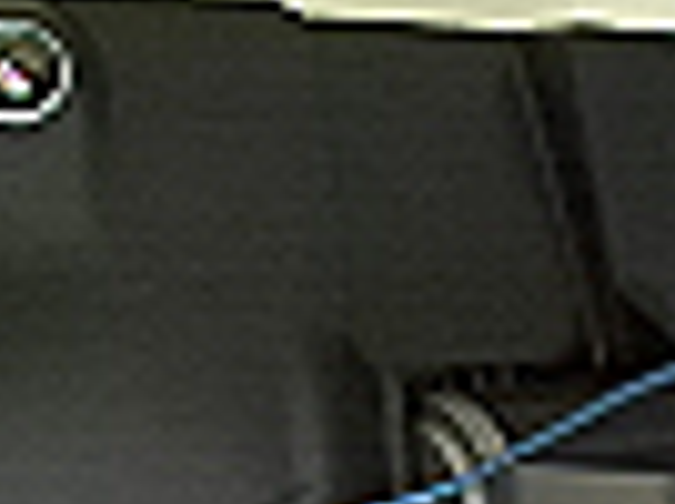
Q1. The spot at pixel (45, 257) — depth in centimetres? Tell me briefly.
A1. Its depth is about 46.1 cm.

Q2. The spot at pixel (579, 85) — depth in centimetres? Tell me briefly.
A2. Its depth is about 61.7 cm.

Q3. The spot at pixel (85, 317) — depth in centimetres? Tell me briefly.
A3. Its depth is about 46.1 cm.

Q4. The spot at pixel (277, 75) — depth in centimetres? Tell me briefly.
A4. Its depth is about 52.1 cm.

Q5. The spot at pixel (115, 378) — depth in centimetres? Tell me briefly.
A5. Its depth is about 45.8 cm.

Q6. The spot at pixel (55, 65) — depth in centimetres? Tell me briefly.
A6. Its depth is about 46.5 cm.

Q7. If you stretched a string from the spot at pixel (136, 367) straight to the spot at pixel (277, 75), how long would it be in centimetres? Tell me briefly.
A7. Approximately 18.3 cm.

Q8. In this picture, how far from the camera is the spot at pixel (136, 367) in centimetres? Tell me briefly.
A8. Looks like 46.2 cm.

